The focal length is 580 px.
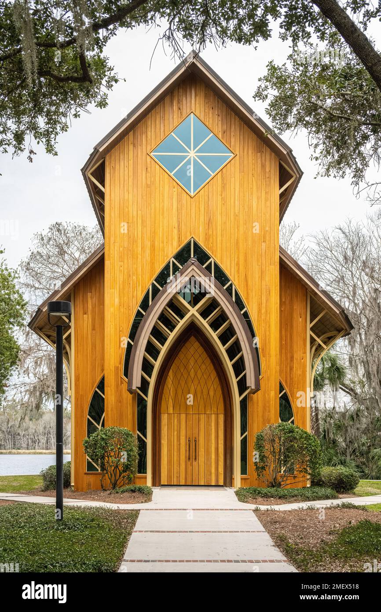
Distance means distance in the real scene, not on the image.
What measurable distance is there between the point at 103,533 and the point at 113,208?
9.38 meters

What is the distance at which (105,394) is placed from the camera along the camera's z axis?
49.9ft

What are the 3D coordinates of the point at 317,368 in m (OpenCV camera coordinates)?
(5.51, 2.71, 25.30)

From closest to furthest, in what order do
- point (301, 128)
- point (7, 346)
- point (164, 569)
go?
point (164, 569) → point (301, 128) → point (7, 346)

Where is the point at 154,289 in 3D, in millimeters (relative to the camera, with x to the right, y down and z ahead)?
(-960, -430, 15641)

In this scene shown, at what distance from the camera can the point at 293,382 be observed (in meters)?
16.5

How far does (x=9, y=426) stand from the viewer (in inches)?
1807

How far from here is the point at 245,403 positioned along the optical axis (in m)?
15.4

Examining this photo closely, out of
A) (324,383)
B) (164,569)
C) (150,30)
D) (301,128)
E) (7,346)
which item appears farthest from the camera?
(324,383)

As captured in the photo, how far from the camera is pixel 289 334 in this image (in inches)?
656

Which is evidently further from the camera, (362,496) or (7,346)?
(7,346)

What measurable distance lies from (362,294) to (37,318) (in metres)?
18.2

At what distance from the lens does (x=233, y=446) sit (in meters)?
15.6

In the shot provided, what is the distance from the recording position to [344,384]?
27.0m

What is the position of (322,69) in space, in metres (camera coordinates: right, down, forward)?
(2.47, -4.40, 10.90)

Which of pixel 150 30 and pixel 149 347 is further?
pixel 149 347

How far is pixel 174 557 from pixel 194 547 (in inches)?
26.0

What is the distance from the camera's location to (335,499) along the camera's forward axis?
545 inches

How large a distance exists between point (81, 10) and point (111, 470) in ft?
34.0

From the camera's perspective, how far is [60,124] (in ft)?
34.8

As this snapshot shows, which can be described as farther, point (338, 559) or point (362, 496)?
point (362, 496)

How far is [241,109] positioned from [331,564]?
1211cm

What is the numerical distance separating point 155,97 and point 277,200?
435cm
